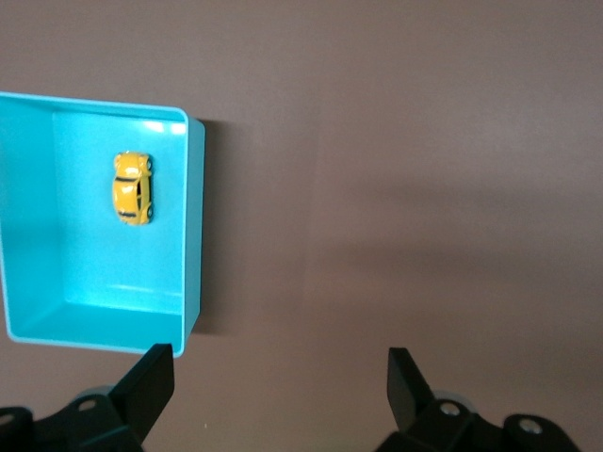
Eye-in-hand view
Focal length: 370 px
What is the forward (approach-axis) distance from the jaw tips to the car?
Looks like 352 millimeters.
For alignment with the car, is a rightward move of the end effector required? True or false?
false
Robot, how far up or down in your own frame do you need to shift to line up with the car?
Shift 70 millimeters up to line up.
